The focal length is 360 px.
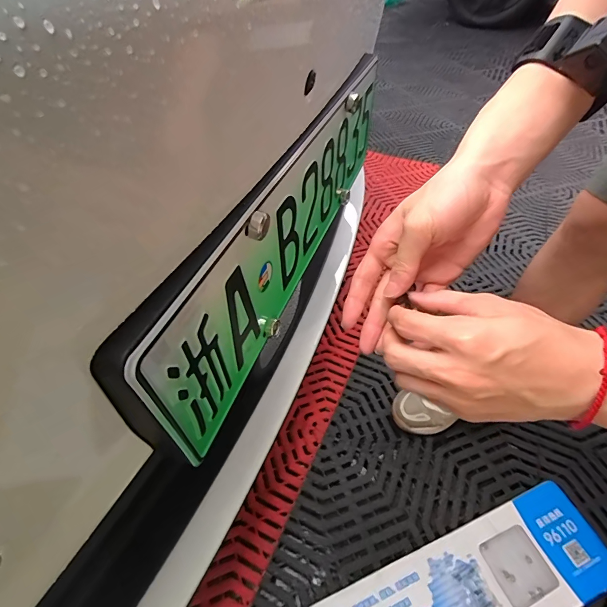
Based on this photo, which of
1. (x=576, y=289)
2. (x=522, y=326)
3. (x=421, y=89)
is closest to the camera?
(x=522, y=326)

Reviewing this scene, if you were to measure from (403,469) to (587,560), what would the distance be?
0.29 metres

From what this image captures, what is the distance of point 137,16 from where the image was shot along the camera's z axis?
0.12m

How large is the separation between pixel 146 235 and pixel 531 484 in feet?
2.55

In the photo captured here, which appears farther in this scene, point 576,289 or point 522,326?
point 576,289

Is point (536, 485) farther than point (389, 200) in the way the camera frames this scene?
No

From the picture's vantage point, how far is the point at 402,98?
1768 mm

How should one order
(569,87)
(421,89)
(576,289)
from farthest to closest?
1. (421,89)
2. (576,289)
3. (569,87)

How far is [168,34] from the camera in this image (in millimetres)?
128

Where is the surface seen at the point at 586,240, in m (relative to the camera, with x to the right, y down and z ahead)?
(0.343, -0.076, 0.438)

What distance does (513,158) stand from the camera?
26.3 cm

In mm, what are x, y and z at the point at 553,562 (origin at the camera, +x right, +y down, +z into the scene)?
(394, 407, 574)

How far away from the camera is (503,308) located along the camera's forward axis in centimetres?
24.1

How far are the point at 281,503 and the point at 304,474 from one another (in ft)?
0.21

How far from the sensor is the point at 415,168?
54.81 inches

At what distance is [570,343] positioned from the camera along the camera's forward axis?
21.9 cm

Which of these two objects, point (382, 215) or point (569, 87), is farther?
point (382, 215)

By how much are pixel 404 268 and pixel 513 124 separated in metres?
0.13

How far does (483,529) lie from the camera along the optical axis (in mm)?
596

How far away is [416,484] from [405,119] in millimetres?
1565

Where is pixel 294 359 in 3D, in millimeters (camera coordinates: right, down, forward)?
(-14, 81, 520)

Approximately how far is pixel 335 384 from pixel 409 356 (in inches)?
22.41

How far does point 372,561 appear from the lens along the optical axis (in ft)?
1.94
